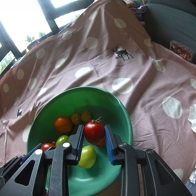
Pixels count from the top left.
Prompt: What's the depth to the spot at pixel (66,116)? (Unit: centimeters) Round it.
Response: 22 cm

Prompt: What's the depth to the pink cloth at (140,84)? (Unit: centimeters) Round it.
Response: 24 cm

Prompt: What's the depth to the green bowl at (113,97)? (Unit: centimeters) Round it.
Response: 15 cm

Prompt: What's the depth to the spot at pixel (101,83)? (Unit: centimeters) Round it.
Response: 29 cm

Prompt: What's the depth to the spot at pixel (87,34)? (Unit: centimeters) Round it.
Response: 41 cm

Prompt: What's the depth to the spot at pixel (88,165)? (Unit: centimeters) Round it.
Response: 13 cm

